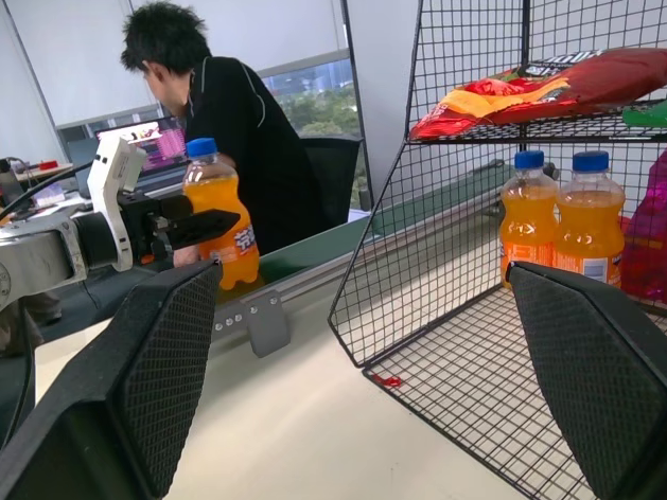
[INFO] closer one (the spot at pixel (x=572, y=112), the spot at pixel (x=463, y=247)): the spot at pixel (x=572, y=112)
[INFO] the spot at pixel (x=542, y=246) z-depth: 434 millimeters
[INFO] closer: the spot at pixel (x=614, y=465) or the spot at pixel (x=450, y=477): the spot at pixel (x=614, y=465)
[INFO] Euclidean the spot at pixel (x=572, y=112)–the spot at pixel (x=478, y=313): 261 millimeters
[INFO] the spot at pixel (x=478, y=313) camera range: 459 millimeters
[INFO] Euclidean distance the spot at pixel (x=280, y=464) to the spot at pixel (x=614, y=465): 300 millimeters
